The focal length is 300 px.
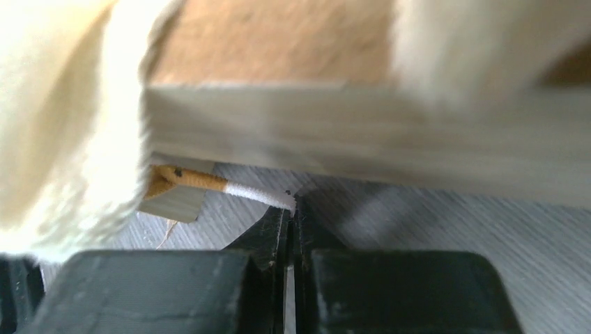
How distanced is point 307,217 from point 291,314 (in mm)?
41

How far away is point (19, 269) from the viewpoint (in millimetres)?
212

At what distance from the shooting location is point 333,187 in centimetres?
15.3

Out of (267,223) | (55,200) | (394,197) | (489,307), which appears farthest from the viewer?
(394,197)

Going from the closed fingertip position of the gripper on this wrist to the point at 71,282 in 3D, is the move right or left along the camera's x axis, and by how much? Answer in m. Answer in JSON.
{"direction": "left", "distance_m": 0.022}

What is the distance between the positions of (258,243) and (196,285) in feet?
0.18

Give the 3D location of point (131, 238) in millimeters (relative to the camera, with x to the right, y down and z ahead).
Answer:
(-104, 44, 188)

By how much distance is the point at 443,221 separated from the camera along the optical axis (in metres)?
0.13

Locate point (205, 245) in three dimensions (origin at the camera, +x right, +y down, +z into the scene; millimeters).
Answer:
(-51, 43, 168)

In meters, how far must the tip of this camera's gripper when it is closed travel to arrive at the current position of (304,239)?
0.06

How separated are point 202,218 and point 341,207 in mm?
82

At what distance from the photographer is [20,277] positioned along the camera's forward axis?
0.685 feet

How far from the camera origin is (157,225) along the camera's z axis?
0.18 metres

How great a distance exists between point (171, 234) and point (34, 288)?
0.12m

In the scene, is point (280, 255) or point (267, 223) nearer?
point (280, 255)

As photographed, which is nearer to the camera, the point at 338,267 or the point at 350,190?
the point at 338,267

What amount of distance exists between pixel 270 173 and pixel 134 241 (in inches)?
3.85

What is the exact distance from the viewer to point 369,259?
0.112 feet

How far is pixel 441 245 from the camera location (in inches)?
5.01

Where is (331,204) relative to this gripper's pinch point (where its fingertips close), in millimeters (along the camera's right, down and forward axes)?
(20, 1, 1)

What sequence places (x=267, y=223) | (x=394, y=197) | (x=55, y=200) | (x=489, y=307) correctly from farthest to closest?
1. (x=394, y=197)
2. (x=267, y=223)
3. (x=55, y=200)
4. (x=489, y=307)

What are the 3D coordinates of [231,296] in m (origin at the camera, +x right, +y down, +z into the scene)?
(-0.008, 0.015, 0.034)

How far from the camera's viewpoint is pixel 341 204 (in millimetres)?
148

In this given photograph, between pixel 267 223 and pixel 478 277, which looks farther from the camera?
pixel 267 223

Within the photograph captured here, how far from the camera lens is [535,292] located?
0.11m

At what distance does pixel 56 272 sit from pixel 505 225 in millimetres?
261
